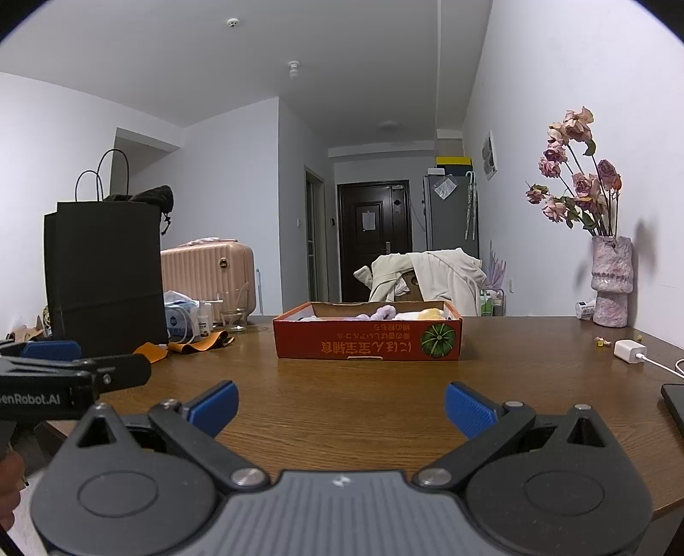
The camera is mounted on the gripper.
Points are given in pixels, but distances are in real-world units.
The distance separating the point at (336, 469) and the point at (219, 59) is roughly 3.04 meters.
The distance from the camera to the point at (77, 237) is 0.41 meters.
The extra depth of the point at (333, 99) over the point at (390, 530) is 2.91 meters.
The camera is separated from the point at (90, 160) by 1.97 meters.
